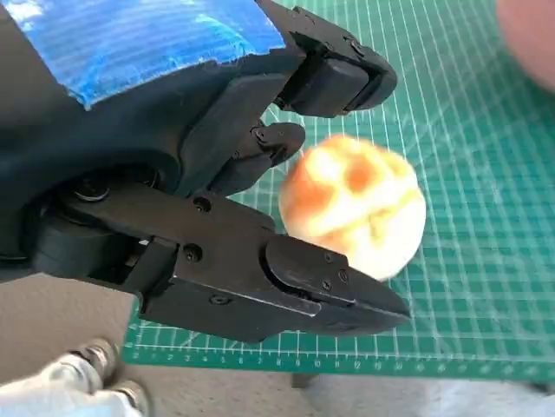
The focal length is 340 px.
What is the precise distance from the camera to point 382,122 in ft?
0.787

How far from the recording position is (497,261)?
0.597 ft

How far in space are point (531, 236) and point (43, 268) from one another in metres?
0.221

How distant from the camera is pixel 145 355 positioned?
17.9cm

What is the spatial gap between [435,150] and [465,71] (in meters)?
0.082

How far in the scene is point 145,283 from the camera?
0.238ft

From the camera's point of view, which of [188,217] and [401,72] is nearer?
[188,217]

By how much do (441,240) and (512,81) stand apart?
0.144m

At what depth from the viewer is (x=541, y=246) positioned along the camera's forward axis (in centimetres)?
18.2

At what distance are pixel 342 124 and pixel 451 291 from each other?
131 millimetres

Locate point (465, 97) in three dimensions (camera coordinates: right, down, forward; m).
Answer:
(0.135, -0.081, 0.241)

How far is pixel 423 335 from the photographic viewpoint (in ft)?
0.554

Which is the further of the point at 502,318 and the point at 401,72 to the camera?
the point at 401,72

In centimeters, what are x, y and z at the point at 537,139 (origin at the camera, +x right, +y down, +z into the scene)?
(16.7, -4.6, 21.5)

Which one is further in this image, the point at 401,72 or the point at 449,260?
the point at 401,72

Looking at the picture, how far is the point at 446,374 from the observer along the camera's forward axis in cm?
15.9

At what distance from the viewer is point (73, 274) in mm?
66

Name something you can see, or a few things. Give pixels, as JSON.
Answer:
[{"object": "round pale bun", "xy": [355, 204]}]
